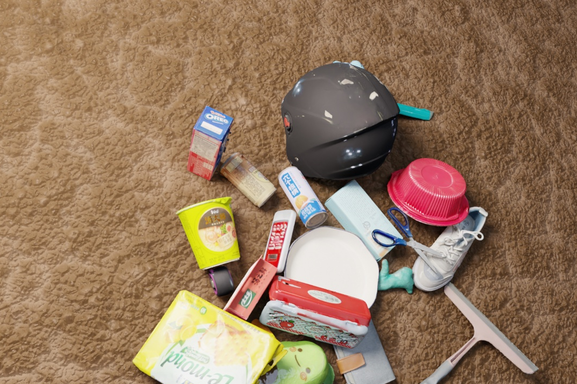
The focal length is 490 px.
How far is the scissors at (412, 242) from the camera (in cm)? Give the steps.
Opposite edges: (378, 229), (440, 276)
True size across the view ~ 16.6 cm
Apparent size = sqrt((440 - 378)**2 + (276 - 229)**2) = 78 px
Depth = focal length * true size / apparent size = 490 * 16.6 / 78 = 104.3 cm
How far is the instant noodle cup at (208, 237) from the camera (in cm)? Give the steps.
Opposite edges: (202, 201), (221, 265)
True size across the view ~ 13.0 cm
Apparent size = sqrt((221 - 202)**2 + (265 - 201)**2) = 67 px
Depth = focal length * true size / apparent size = 490 * 13.0 / 67 = 95.1 cm
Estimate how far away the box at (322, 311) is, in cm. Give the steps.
Opposite edges: (267, 302), (367, 330)
True size across the view ~ 19.8 cm
Apparent size = sqrt((367 - 267)**2 + (330 - 302)**2) = 104 px
Depth = focal length * true size / apparent size = 490 * 19.8 / 104 = 93.3 cm
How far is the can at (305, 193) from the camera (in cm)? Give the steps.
Opposite edges: (283, 169), (320, 226)
True size across the view ~ 14.2 cm
Apparent size = sqrt((320 - 283)**2 + (226 - 169)**2) = 68 px
Depth = focal length * true size / apparent size = 490 * 14.2 / 68 = 102.3 cm
